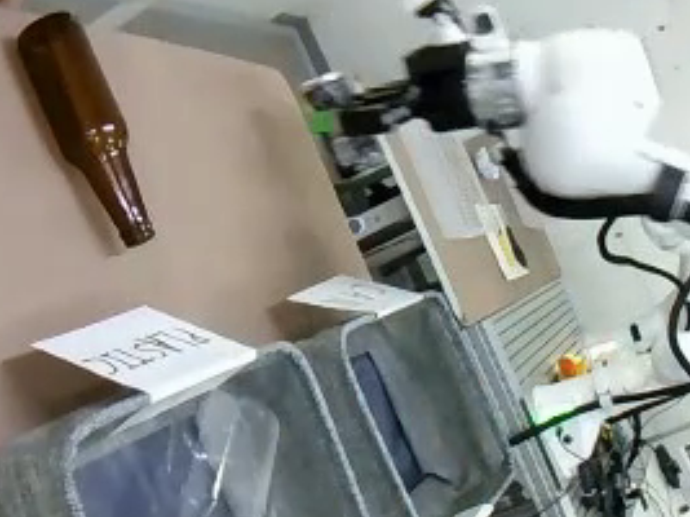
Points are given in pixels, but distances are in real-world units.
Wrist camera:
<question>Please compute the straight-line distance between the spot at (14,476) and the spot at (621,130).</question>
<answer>613 mm</answer>
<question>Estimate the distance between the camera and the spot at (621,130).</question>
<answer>824 mm</answer>
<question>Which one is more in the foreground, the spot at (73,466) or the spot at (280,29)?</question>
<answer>the spot at (73,466)</answer>
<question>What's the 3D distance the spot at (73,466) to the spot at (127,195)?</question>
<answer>248 mm</answer>
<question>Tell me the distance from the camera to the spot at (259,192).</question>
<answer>924 mm</answer>
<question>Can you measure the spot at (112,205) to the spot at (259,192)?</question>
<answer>293 mm</answer>
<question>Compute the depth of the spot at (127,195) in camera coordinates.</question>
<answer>650 mm</answer>
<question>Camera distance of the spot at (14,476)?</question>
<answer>433 mm</answer>
